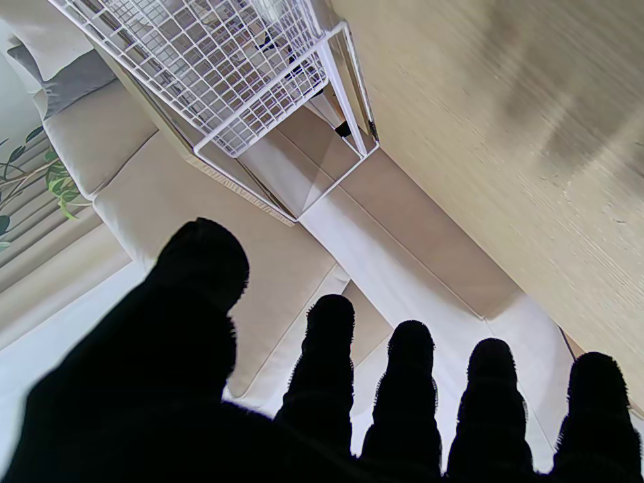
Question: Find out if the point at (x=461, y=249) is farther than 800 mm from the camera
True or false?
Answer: false

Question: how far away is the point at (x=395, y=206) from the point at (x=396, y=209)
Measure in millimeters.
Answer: approximately 4 mm

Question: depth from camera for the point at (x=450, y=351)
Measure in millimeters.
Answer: approximately 470 mm

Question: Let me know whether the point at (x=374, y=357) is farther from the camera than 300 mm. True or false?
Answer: true

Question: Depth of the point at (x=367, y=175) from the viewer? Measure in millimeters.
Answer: approximately 534 mm

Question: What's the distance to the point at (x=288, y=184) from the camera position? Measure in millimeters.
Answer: approximately 554 mm

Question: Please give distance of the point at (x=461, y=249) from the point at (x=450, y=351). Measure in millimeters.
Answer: approximately 137 mm

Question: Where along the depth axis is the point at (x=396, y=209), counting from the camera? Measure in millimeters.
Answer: approximately 518 mm

